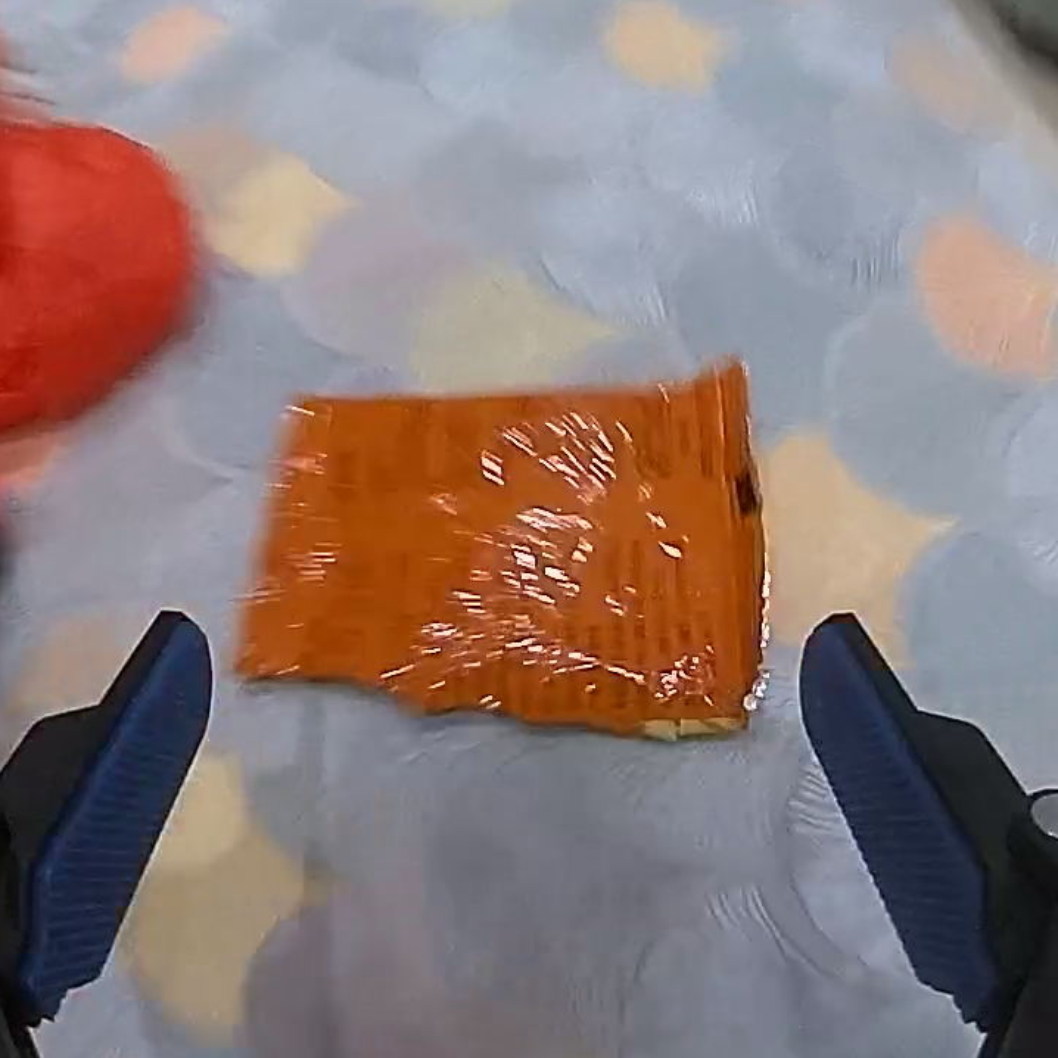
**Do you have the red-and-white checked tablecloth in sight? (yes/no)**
no

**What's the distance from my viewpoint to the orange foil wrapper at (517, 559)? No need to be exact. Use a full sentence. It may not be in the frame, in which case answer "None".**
The scene depth at the orange foil wrapper at (517, 559) is 18cm.

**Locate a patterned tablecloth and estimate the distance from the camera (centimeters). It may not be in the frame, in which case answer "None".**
(591, 920), 14cm

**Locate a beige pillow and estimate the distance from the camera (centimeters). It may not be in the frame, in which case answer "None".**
None

